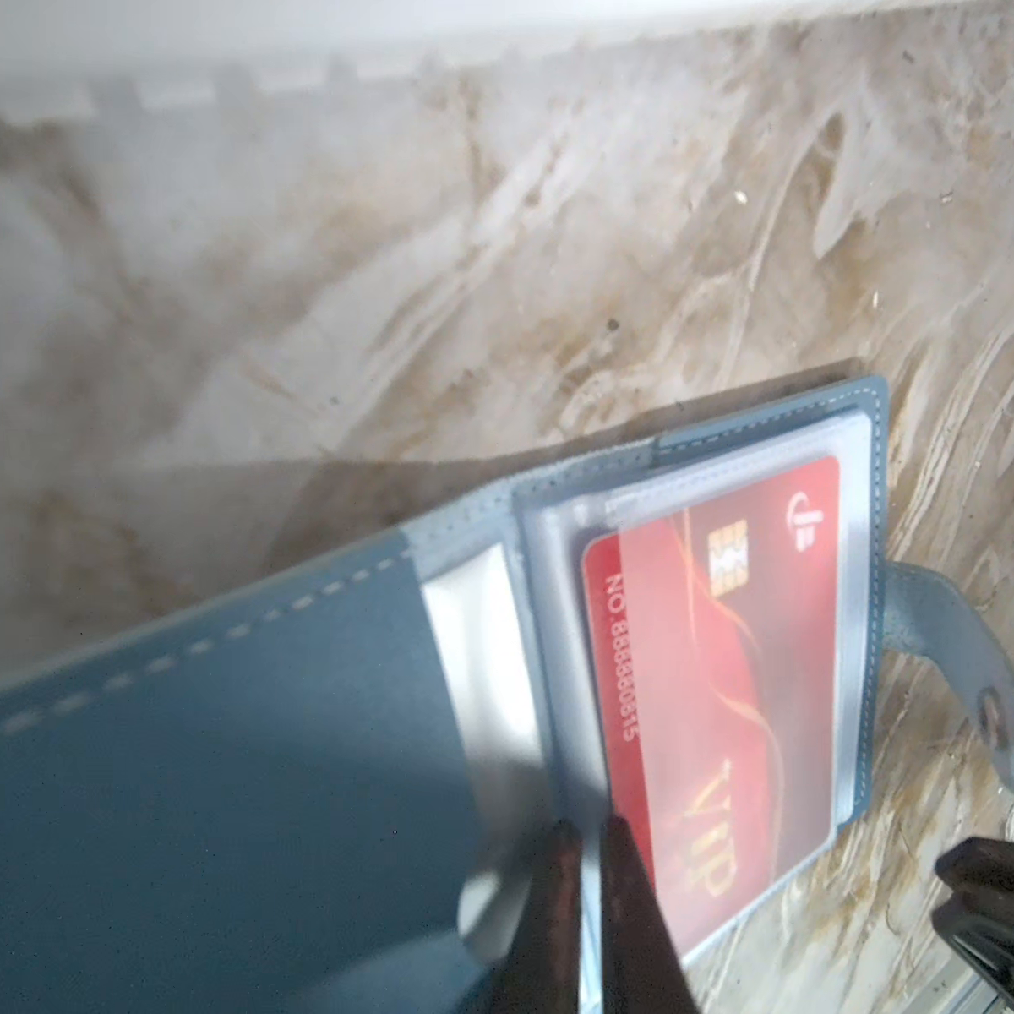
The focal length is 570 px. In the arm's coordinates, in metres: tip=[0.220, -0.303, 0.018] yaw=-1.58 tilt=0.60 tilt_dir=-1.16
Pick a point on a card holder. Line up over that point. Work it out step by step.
Card holder: at (237, 815)
Where the gripper would land: (560, 830)
Error right in the image ≈ -0.046 m
Error up in the image ≈ 0.029 m
Image right, in the arm's axes = (cos(yaw), sin(yaw)) = (cos(-1.58), sin(-1.58)) = (-0.009, -1.000)
Image up, in the arm's axes = (-sin(yaw), cos(yaw)) = (1.000, -0.009)
Move = error right × image right + error up × image up = -0.046 × (-0.009, -1.000) + 0.029 × (1.000, -0.009) = (0.029, 0.046) m
Goal = tip + move = (0.220, -0.303) + (0.029, 0.046) = (0.249, -0.257) m
Distance to move = √(0.029² + 0.046²) = 0.054 m
Lined up to begin with (within 0.02 m)? 0.054 ≥ 0.02, so no
